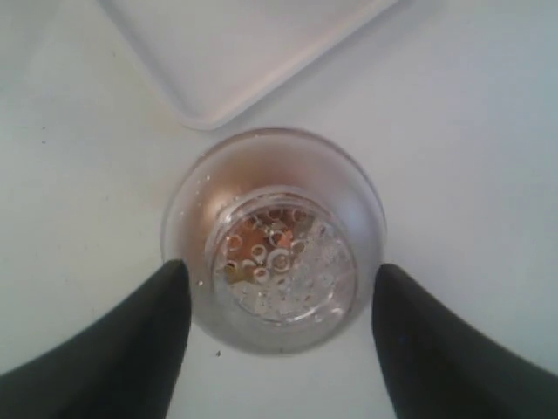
Q1. Which sits further from the lens, the tray at x=236, y=52 or the spot at pixel x=389, y=340?
A: the spot at pixel x=389, y=340
B: the tray at x=236, y=52
A1. B: the tray at x=236, y=52

Q2. How far off is the spot at pixel x=500, y=65 from whoever took this picture?
A: 68.6 cm
B: 37.4 cm
A2. B: 37.4 cm

Q3. Is the spot at pixel x=64, y=125 nearer the camera than the spot at pixel x=522, y=106, or is it the reverse?
A: the spot at pixel x=522, y=106
B: the spot at pixel x=64, y=125
A3. B: the spot at pixel x=64, y=125

Q4. What distance separates the spot at pixel x=212, y=133 from the camera?
A: 16.6 cm
B: 32.3 cm
A4. B: 32.3 cm

Q5. Estimate the distance from the camera to the spot at pixel x=187, y=77.
A: 68.7 cm
B: 31.7 cm
A5. B: 31.7 cm

